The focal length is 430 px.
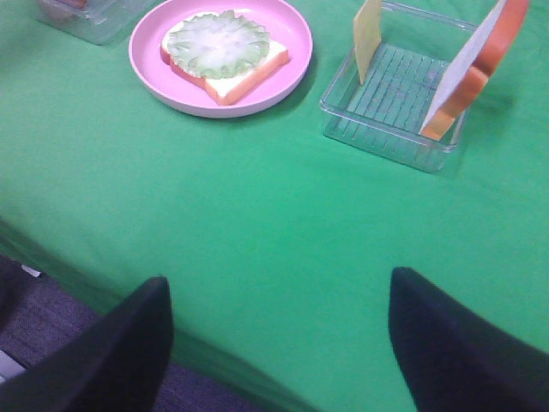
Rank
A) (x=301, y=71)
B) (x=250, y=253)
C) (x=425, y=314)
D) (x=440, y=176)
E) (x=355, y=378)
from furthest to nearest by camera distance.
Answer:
(x=301, y=71) → (x=440, y=176) → (x=250, y=253) → (x=355, y=378) → (x=425, y=314)

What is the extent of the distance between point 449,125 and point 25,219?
0.411 m

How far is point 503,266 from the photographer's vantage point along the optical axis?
14.66 inches

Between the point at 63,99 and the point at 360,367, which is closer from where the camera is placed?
the point at 360,367

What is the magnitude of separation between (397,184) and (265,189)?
0.129m

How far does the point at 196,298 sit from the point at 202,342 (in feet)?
0.117

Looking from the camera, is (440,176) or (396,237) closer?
(396,237)

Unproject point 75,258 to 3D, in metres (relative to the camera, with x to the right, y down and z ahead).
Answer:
(-0.178, 0.061, 0.385)

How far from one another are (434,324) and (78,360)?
0.231 feet

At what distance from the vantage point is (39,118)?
0.461 m

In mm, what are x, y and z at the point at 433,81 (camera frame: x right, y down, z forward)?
(185, -127, 499)

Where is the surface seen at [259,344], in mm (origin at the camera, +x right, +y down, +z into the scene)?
(-11, 121, 336)

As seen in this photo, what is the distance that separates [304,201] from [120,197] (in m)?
0.174

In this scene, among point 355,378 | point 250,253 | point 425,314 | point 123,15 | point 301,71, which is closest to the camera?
point 425,314

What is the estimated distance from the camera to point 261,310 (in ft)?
1.146

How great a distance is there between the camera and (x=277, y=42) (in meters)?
0.500

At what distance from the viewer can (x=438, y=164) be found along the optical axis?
414mm

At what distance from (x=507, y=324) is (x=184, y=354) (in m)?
0.269

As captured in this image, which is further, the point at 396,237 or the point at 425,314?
the point at 396,237

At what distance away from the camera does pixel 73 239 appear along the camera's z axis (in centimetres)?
38.9

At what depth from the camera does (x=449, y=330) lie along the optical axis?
0.280 feet

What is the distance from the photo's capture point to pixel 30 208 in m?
0.403

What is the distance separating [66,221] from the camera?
396 mm
